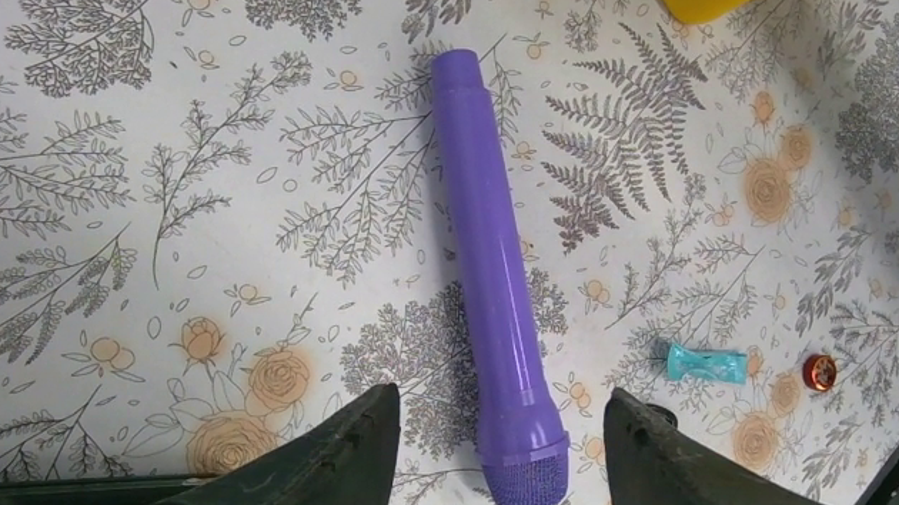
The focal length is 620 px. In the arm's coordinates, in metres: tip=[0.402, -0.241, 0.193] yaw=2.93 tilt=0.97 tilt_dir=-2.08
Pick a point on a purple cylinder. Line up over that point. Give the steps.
Purple cylinder: at (522, 437)
Where the gripper would land: (362, 368)
Error right in the image ~ 0.070 m
Error up in the image ~ -0.032 m
Image right, in the arm's axes = (cos(yaw), sin(yaw)) = (cos(2.93), sin(2.93)) = (-0.978, 0.210)
Image up, in the arm's axes = (-sin(yaw), cos(yaw)) = (-0.210, -0.978)
Move = error right * image right + error up * image up = 0.070 * (-0.978, 0.210) + (-0.032) * (-0.210, -0.978) = (-0.062, 0.046) m
Target = tip + move = (0.402, -0.241) + (-0.062, 0.046) = (0.340, -0.195) m
Length of the move = sqrt((-0.062)**2 + 0.046**2) = 0.077 m
Lined up already (within 0.02 m)? 0.077 >= 0.02, so no
